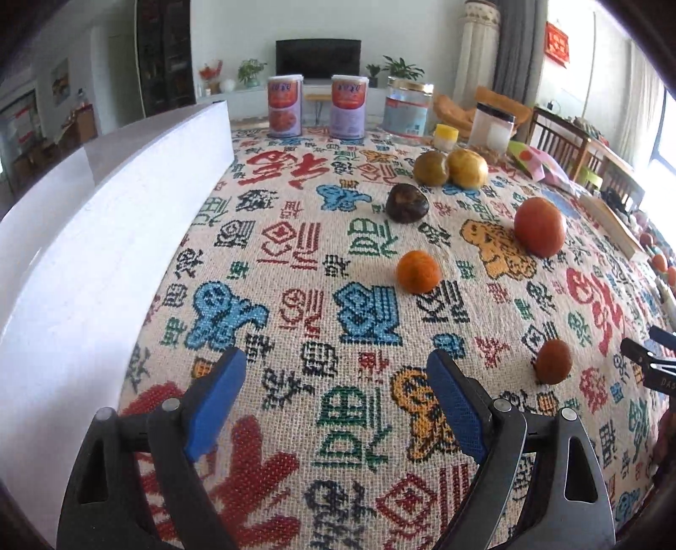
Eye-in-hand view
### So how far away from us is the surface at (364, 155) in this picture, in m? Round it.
0.36 metres.

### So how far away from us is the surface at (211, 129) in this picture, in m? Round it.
0.25 metres.

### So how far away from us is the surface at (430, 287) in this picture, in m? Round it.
0.17 metres.

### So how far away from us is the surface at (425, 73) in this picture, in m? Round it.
1.96 metres.

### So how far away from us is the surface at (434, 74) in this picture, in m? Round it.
1.94 metres.

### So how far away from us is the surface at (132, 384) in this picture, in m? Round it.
0.12 metres.

